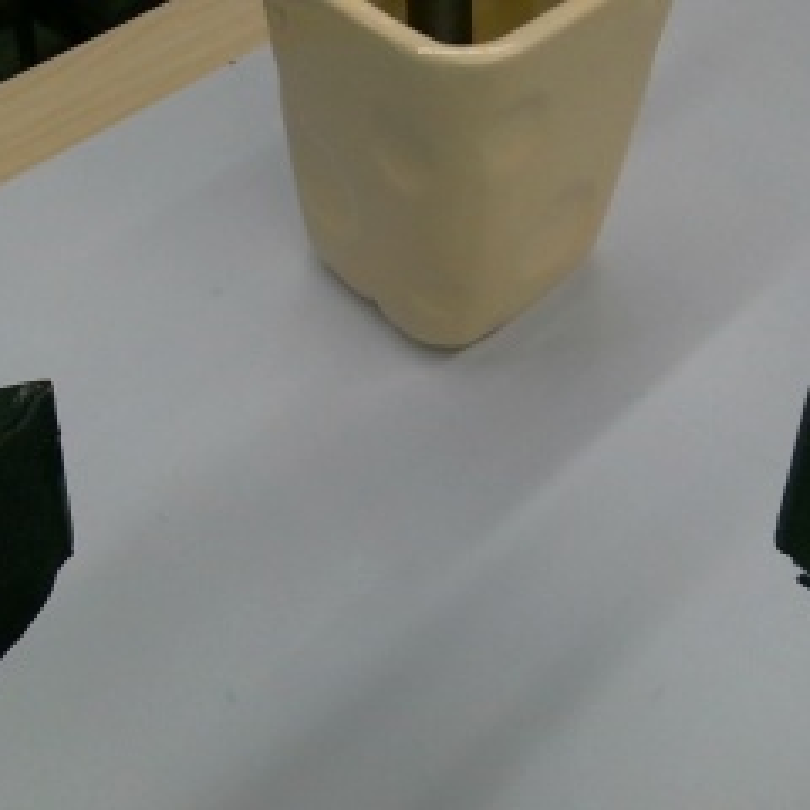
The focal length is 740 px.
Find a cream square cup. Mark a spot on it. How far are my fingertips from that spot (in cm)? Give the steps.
Where the fingertips would meet: at (436, 418), depth ≈ 11.2 cm
Cream square cup: at (457, 143), depth ≈ 16.5 cm
Ahead = object depth - fingertip depth = 16.5 - 11.2 = 5.3 cm
Right of the fingertips ≈ 0.9 cm
Down from the fingertips ≈ -6.1 cm
Total distance = sqrt(ahead^2 + right^2 + down^2) = sqrt(5.3^2 + 0.9^2 + (-6.1)^2) = 8.1 cm
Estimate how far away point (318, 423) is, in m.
0.233
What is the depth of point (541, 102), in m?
0.165
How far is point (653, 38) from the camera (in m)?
0.180
